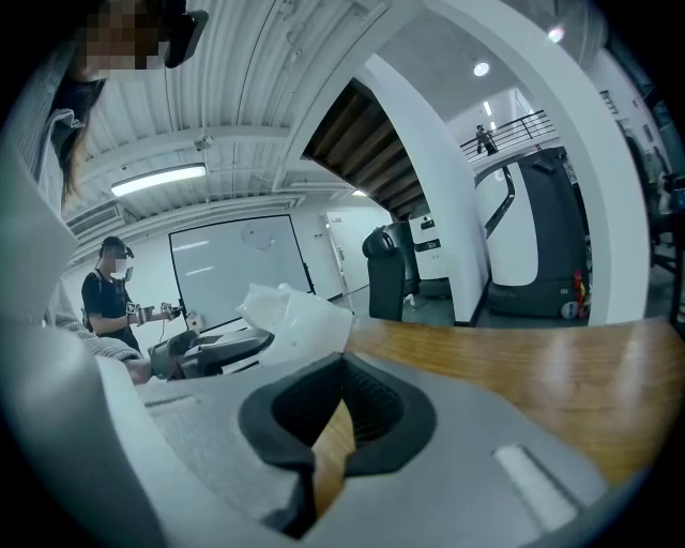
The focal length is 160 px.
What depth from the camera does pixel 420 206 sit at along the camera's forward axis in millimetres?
1576

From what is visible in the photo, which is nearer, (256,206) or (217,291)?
(217,291)

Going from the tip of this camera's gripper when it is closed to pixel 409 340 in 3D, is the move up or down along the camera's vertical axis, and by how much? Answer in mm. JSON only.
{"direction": "down", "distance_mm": 137}

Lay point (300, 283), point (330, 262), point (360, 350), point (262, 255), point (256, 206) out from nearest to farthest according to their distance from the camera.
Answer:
point (360, 350) → point (262, 255) → point (300, 283) → point (256, 206) → point (330, 262)

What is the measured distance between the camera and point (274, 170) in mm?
2124

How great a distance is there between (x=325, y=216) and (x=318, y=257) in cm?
97.6

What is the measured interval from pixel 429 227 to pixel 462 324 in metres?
1.04

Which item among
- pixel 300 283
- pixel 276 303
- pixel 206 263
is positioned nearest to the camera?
pixel 276 303

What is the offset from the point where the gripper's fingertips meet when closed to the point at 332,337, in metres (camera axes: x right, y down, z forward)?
(-0.005, 0.012, 0.050)

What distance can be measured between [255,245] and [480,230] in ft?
7.82

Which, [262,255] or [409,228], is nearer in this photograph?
[262,255]

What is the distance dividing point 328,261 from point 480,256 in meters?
2.76

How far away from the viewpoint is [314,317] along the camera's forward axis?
0.15 m

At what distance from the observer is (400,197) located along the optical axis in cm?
256.6

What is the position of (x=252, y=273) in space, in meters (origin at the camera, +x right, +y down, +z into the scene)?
(-0.824, 0.001, 1.336)

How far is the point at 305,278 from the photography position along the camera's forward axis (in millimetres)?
1648

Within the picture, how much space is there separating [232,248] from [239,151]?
4.889 feet

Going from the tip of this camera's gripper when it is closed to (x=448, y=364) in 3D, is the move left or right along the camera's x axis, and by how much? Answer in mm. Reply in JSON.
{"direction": "right", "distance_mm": 225}

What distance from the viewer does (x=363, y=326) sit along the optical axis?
615 millimetres

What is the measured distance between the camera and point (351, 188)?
11.073 feet

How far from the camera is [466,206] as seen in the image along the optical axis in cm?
124.7

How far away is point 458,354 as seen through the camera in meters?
0.29

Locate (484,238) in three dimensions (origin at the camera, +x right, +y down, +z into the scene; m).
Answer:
(1.737, -0.436, 1.597)

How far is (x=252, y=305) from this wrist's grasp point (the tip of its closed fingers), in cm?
14.0

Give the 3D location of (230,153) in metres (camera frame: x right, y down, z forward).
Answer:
(-1.491, -1.582, 1.572)

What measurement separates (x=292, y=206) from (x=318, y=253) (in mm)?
1148

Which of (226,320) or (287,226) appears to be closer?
(226,320)
